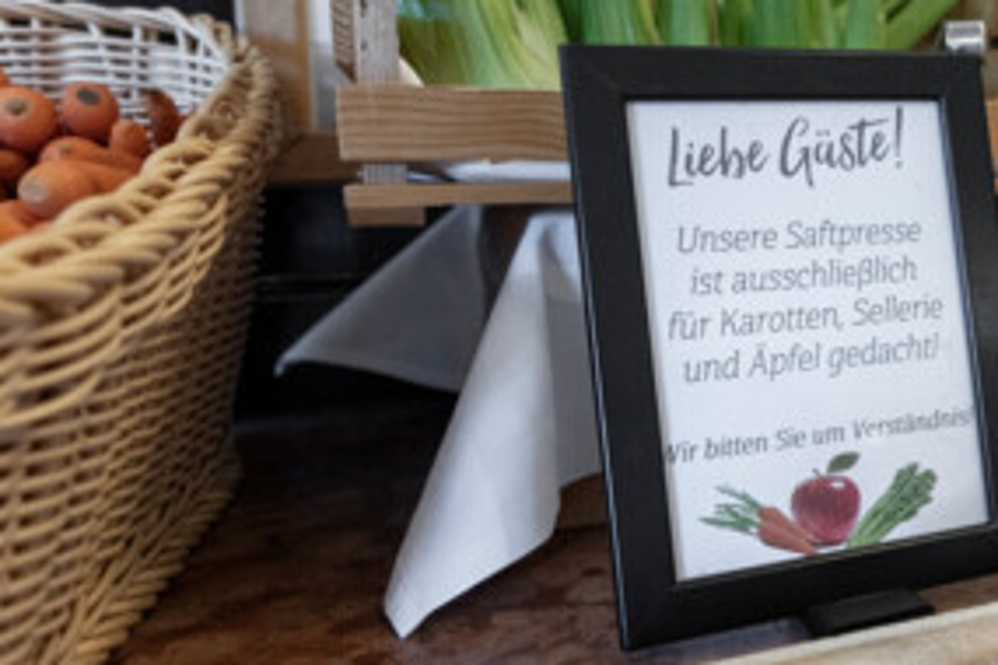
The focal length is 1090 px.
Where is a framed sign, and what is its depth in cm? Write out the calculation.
Pixel: (793, 334)
Opposite edges: (751, 54), (835, 614)
Span in pixels = √((835 - 751)² + (614 - 54)²) = 566 px
Real span ≈ 22.4 cm
Distance from the camera = focal length · real span / span in pixels = 1090 · 22.4 / 566 = 43.1 cm
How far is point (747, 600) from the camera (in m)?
0.408
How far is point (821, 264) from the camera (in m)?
0.442
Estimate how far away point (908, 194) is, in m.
0.454
